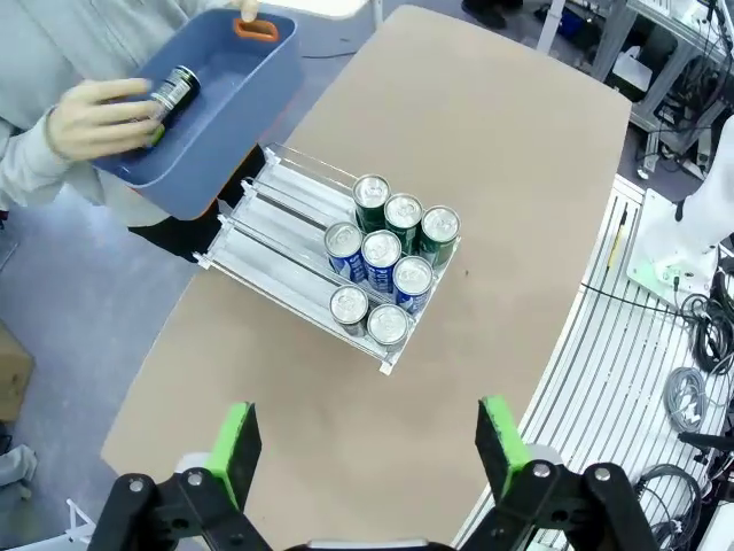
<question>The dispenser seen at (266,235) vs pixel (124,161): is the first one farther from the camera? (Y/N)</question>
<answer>Y.</answer>
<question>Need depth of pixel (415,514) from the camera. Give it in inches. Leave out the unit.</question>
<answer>22.1</answer>
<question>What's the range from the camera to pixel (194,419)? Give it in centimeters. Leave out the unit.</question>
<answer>62.0</answer>
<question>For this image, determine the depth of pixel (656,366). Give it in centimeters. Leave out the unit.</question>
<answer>71.7</answer>
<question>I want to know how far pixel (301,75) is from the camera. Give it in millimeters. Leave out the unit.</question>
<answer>501</answer>
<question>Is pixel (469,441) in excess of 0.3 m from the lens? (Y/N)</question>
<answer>Y.</answer>
